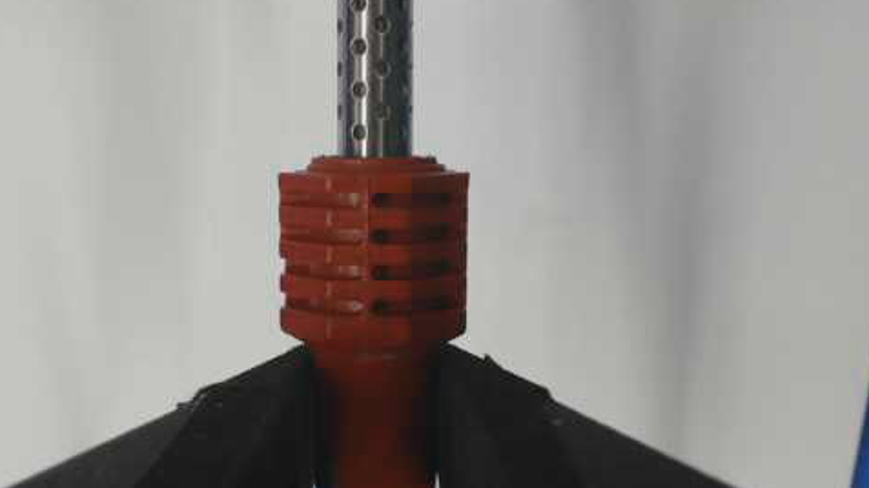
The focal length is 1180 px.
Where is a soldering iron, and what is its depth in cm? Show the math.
Pixel: (368, 421)
Edges: (283, 299), (465, 299)
Size in pixels = 465 - 283 = 182 px
Real size ≈ 2.4 cm
Depth = focal length × real size / size in pixels = 1180 × 2.4 / 182 = 15.6 cm
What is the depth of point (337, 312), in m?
0.148
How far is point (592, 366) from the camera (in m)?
0.263
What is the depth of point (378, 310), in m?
0.147
